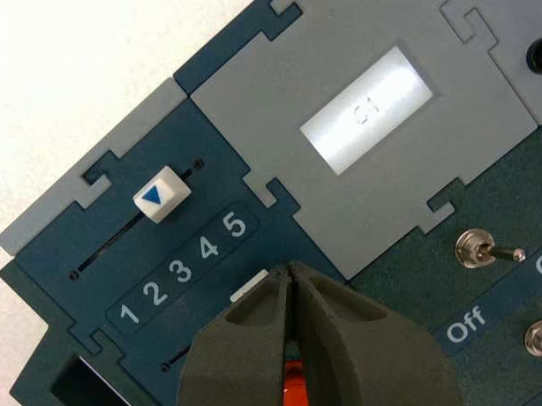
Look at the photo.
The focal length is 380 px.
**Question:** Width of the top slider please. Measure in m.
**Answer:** 0.019 m

